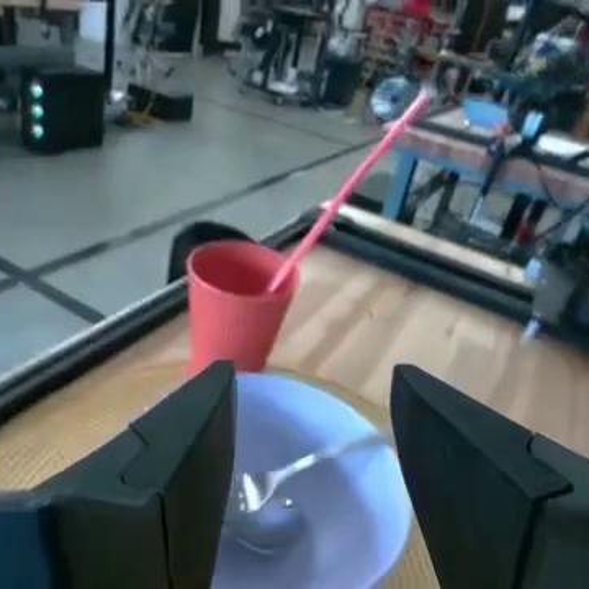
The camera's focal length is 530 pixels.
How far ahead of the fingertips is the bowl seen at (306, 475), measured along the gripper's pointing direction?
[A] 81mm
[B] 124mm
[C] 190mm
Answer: C
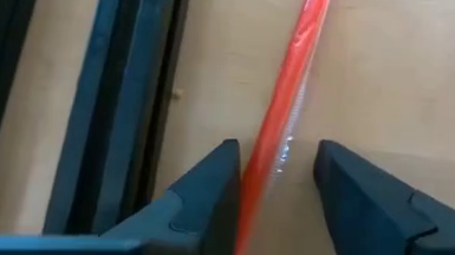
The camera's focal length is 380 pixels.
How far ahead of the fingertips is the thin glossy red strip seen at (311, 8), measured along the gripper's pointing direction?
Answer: 23mm
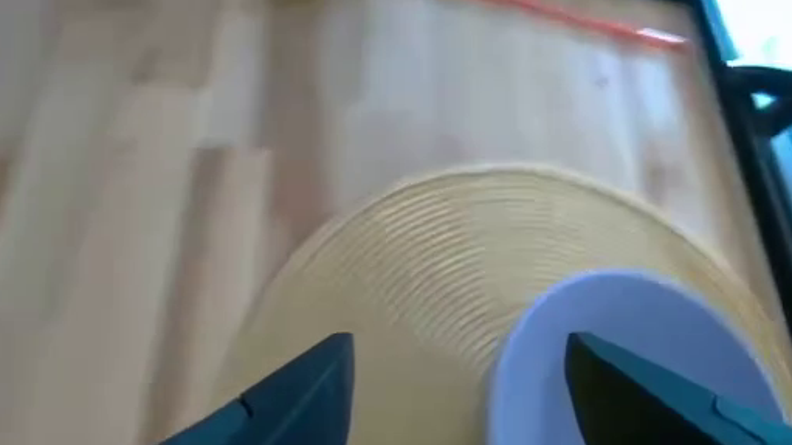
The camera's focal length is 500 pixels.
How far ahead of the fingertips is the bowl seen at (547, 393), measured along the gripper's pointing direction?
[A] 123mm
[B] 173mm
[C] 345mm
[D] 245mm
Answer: A
